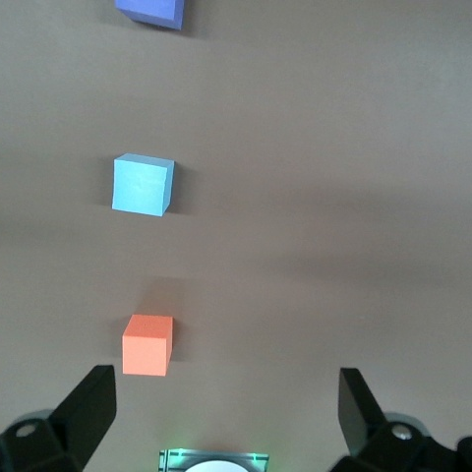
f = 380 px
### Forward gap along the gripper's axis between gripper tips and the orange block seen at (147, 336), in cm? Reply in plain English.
Along the gripper's pointing direction, the orange block seen at (147, 336) lies ahead of the fingertips by 35.2 cm.

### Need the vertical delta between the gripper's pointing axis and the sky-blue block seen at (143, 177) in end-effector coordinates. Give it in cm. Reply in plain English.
In the end effector's frame, the sky-blue block seen at (143, 177)'s up/down displacement from the approach line is 9.7 cm up.

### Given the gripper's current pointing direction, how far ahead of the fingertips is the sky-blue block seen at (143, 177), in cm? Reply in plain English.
Ignoring sideways offset, the sky-blue block seen at (143, 177) is ahead of the fingertips along the gripper's pointing direction by 29.7 cm.

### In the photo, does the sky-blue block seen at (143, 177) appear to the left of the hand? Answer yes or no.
Yes.

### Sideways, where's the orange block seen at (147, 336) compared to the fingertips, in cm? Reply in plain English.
The lateral move that lines the hand up with the orange block seen at (147, 336) is 13.6 cm to the left.

